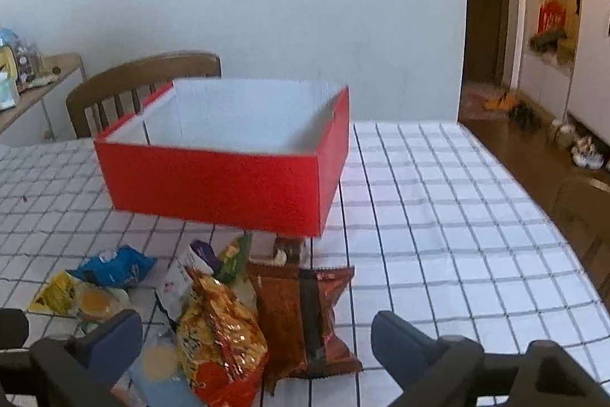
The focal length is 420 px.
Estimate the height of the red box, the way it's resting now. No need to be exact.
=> ~11 cm
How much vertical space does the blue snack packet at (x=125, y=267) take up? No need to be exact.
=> ~5 cm
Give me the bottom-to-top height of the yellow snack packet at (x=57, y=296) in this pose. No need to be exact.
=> ~4 cm
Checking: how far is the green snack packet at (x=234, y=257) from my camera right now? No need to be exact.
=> ~36 cm
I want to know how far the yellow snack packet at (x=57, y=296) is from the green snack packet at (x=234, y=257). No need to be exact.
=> ~19 cm
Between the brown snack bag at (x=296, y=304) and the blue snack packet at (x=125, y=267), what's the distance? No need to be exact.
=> ~18 cm
